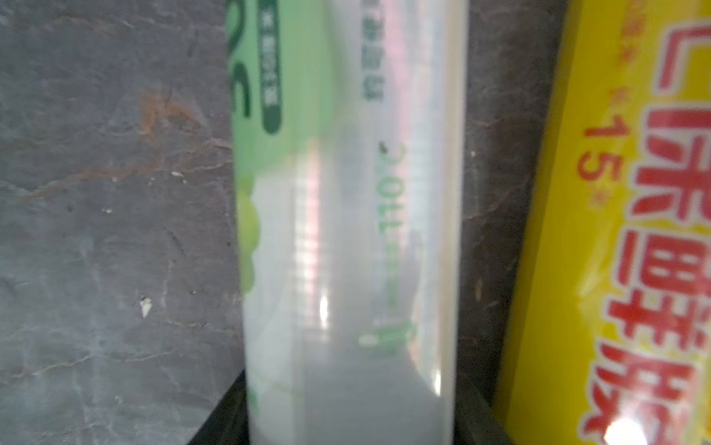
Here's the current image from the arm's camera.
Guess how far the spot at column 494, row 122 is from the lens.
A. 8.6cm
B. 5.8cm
A. 8.6cm

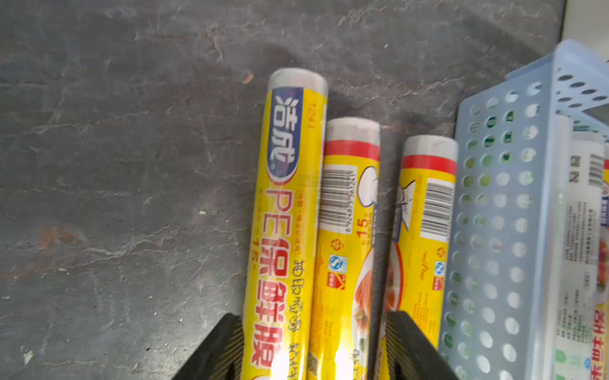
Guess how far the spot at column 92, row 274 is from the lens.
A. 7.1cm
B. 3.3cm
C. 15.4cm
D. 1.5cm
C. 15.4cm

